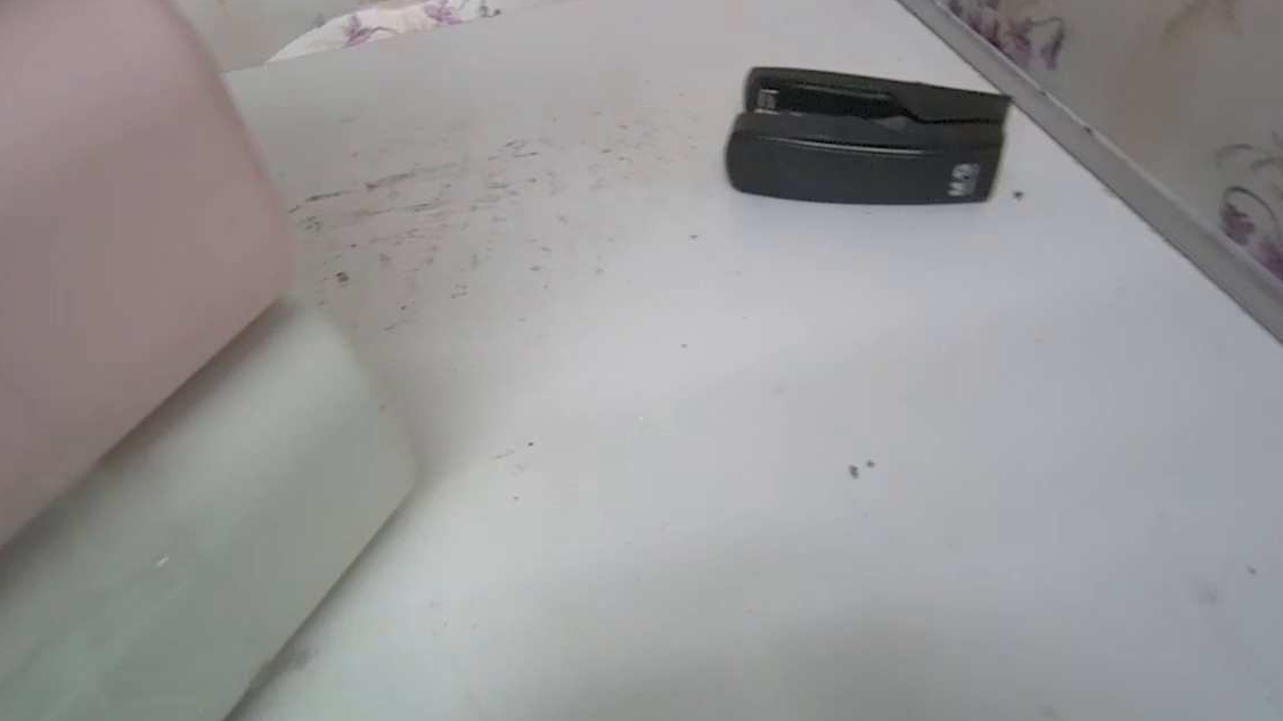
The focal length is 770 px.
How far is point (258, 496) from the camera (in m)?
0.171
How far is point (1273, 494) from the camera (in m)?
0.203
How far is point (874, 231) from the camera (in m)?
0.291
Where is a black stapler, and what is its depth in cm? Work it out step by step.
Position in the image: (866, 138)
Opposite edges: (731, 127), (999, 158)
Size in pixels = sqrt((999 - 731)**2 + (158 - 127)**2) = 270 px
Real size ~ 9.8 cm
Depth = focal length * real size / size in pixels = 770 * 9.8 / 270 = 27.9 cm
